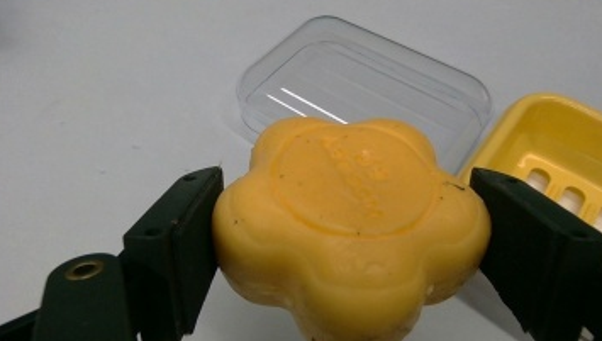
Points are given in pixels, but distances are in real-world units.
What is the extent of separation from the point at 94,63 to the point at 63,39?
0.040 m

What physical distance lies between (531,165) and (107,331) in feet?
0.656

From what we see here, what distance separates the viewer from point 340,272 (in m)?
0.065

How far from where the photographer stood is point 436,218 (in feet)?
0.238

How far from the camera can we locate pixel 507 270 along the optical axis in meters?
0.077

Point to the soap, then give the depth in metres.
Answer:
[350,229], 0.069 metres

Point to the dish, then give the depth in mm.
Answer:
[582, 178], 180 mm

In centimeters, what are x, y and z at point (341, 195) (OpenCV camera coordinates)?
(0.8, 0.5, 7.4)

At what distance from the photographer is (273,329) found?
15.6cm

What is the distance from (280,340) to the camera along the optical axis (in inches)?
6.03

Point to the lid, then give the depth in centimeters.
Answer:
(362, 77), 23.9 centimeters

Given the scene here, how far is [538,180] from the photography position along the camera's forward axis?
7.19 inches

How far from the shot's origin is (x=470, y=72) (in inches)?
9.43

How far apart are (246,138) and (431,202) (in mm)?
154

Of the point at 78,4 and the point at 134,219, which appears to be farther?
the point at 78,4

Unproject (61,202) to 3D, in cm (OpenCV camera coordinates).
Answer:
(-12.5, 1.7, 19.5)

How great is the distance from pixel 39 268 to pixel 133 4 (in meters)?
0.214

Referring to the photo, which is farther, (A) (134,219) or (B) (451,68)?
(B) (451,68)

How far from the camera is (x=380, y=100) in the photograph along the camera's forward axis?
0.227 meters

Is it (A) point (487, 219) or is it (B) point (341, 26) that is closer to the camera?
(A) point (487, 219)
